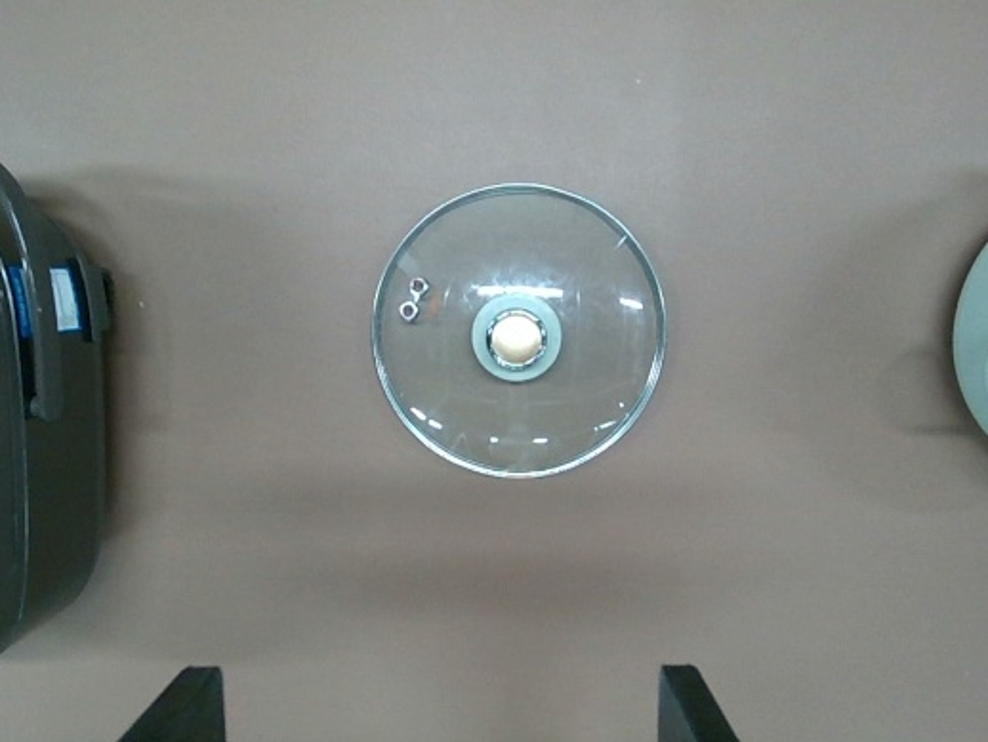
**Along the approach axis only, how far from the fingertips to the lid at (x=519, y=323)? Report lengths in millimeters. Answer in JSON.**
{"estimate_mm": 424}

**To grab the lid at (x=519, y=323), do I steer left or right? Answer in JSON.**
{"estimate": "right"}

